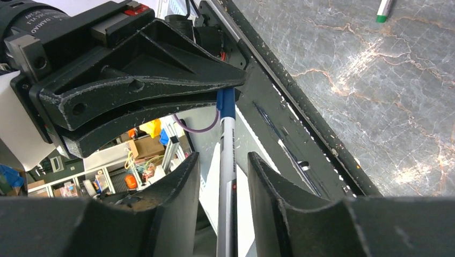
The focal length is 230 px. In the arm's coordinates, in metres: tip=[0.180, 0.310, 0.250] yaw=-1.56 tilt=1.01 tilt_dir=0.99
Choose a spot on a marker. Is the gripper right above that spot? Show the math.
Marker: at (386, 10)
Where the gripper would land: (382, 98)
Error right in the picture: about -0.015 m
Error up in the picture: about 0.097 m
Picture right, in the arm's axes = (cos(yaw), sin(yaw)) = (cos(-1.56), sin(-1.56)) = (0.011, -1.000)
Picture up, in the arm's axes = (-sin(yaw), cos(yaw)) = (1.000, 0.011)
Move = error right * picture right + error up * picture up = -0.015 * (0.011, -1.000) + 0.097 * (1.000, 0.011) = (0.097, 0.016) m
Target = tip + move = (0.180, 0.310) + (0.097, 0.016) = (0.277, 0.326) m
Length of the move = sqrt(0.097^2 + 0.016^2) = 0.098 m
Lined up (within 0.02 m)? 0.098 >= 0.02, so no
